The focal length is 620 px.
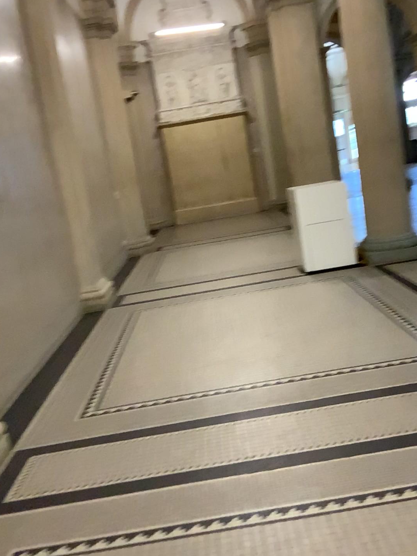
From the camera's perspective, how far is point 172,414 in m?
3.79

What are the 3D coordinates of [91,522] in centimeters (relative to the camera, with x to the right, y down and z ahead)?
(-51, 107, 278)

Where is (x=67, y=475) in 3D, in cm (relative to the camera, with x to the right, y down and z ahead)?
(-72, 101, 325)

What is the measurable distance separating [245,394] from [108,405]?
0.90 m

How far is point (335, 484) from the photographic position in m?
2.71

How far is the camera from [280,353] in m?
4.59

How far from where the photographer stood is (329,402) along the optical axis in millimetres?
3577

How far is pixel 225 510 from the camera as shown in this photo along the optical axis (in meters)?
2.66

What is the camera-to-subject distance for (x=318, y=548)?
2.32m

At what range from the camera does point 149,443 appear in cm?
344

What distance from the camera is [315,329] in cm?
496

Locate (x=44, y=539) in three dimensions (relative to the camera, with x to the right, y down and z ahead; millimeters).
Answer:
(-695, 1109, 2705)

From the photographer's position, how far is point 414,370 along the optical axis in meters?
3.85
